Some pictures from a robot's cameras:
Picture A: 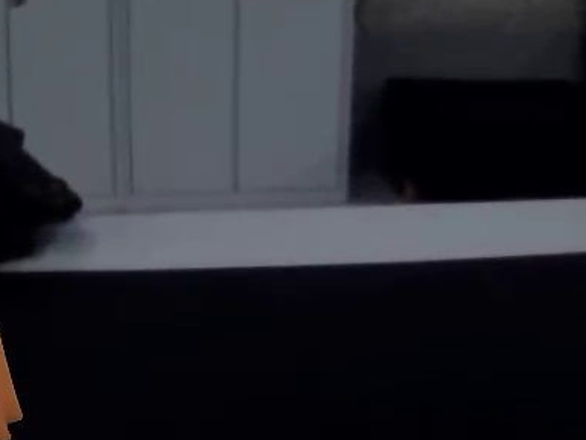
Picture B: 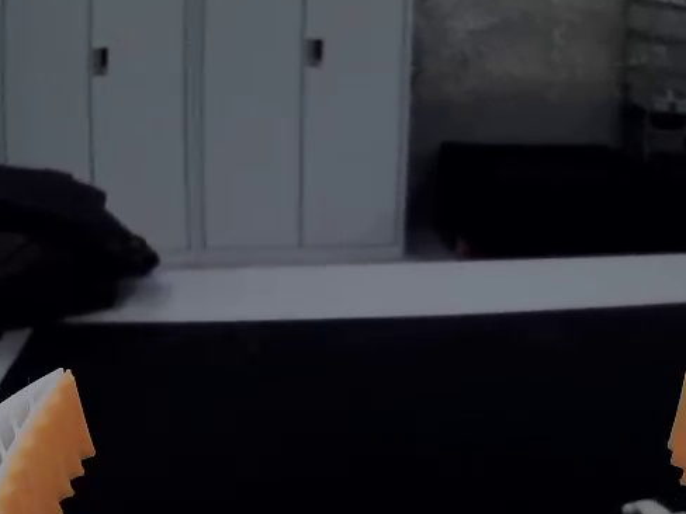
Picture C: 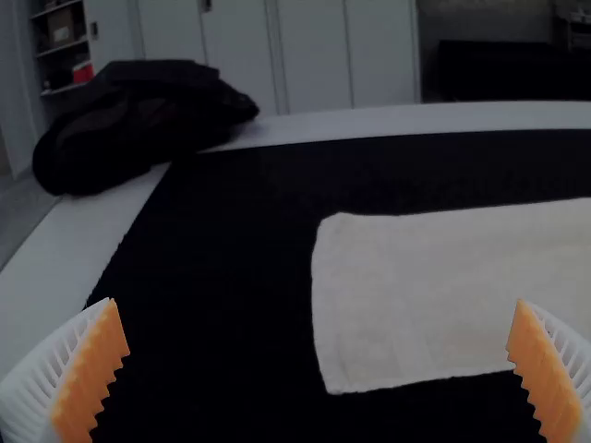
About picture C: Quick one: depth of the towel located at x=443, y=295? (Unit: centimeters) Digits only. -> 44
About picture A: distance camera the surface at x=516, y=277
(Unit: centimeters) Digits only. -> 89
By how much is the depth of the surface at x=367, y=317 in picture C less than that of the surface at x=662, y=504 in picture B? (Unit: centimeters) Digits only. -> 9
